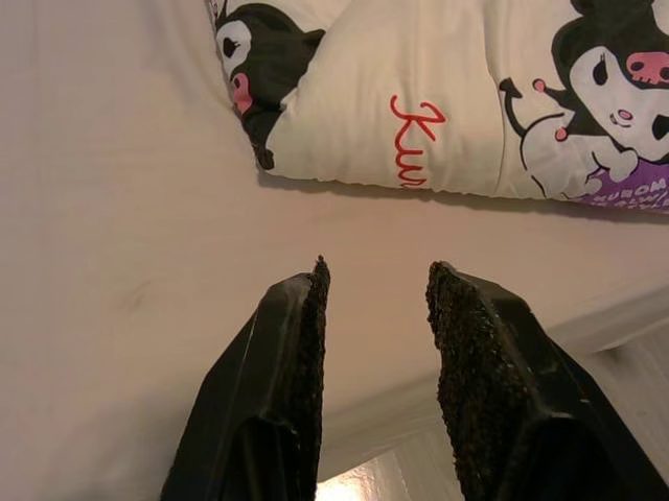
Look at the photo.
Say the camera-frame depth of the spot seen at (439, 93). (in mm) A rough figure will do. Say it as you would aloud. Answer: Three hundred thirty-three millimetres
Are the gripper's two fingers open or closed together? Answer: The two fingers are open, with a gap between them.
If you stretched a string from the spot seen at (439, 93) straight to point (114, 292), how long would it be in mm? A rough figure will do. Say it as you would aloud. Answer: Two hundred ninety-five millimetres
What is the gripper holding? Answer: Nothing
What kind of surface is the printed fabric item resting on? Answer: It is resting on a smooth, plain, pale surface.
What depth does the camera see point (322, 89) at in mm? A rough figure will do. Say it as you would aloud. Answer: Three hundred thirty millimetres
